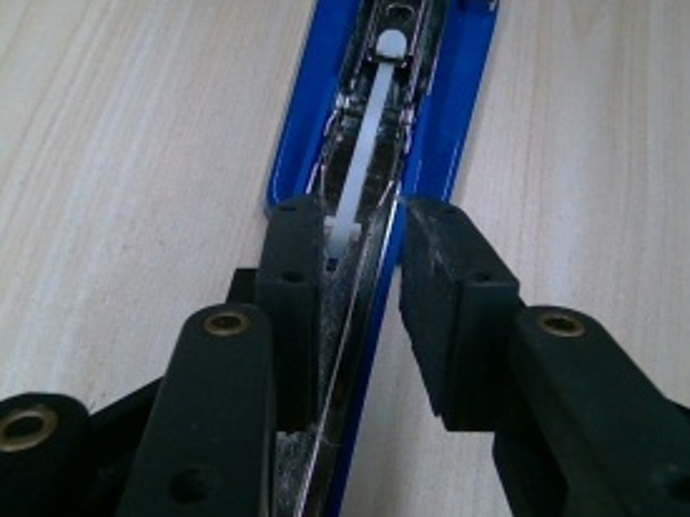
1. Compare point (508, 247) with point (523, 337): which one is closer to the camera?
point (523, 337)
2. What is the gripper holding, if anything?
Nothing that can be seen; its jaws are open.
3. Check whether the distance from the camera to the stapler at (385, 104) is below 0.09 m. Write 1 for yes and 0 for no.
0
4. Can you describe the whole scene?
A long object with blue edges, a shiny metal channel and a white strip, probably a stapler, lies on a light wood-grain surface. Two black gripper jaws reach in from the bottom of the view, with the object visible in the gap between them. No other objects are clearly visible on the surface.
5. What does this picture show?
A black gripper with its jaws open over a long blue and metal object that looks like a stapler, on a pale wood-grain surface.
